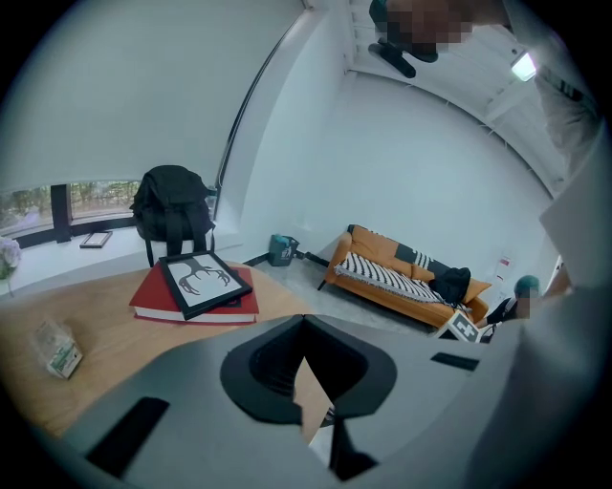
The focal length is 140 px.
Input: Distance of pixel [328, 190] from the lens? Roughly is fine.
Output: 1.6 metres
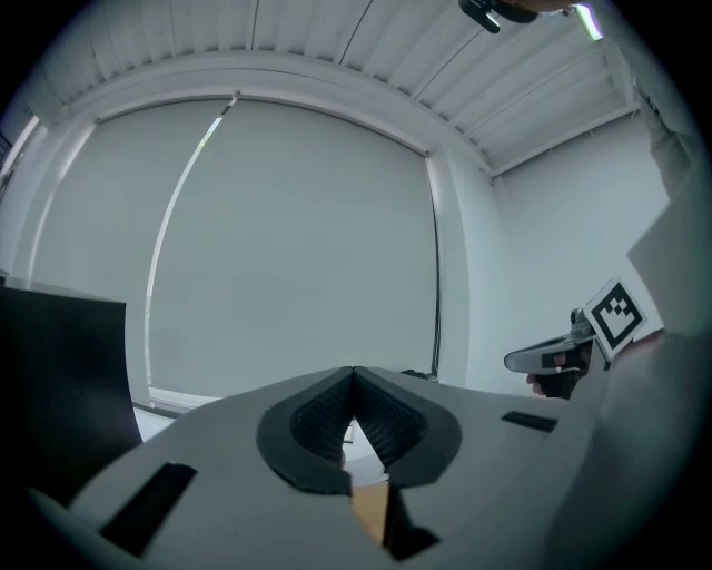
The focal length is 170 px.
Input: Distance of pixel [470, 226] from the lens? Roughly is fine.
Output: 1.1 metres
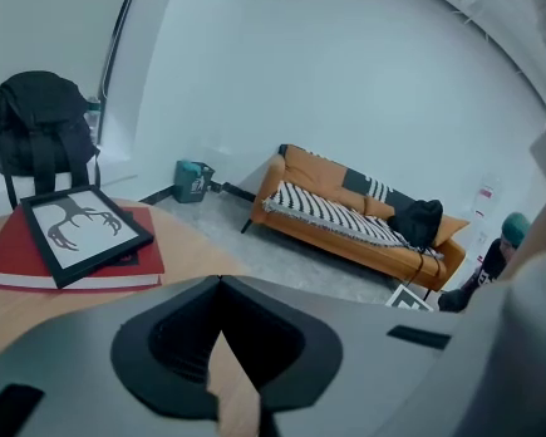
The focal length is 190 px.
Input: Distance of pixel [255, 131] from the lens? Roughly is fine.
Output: 1.5 metres
